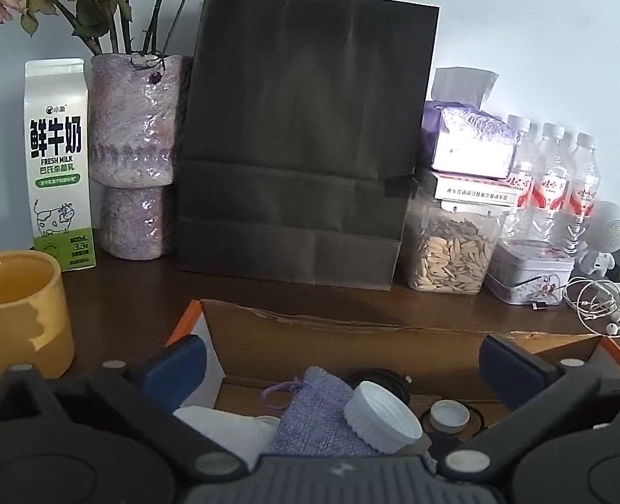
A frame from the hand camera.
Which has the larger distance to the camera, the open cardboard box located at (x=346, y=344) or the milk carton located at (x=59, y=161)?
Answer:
milk carton
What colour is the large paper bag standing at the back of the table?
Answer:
Black
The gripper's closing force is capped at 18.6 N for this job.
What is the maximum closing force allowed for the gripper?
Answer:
The maximum closing force is 18.6 N.
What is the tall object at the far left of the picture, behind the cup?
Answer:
A carton of fresh milk
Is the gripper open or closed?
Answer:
The gripper is open.
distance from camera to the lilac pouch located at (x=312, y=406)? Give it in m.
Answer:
0.193
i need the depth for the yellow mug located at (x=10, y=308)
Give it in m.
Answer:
0.236
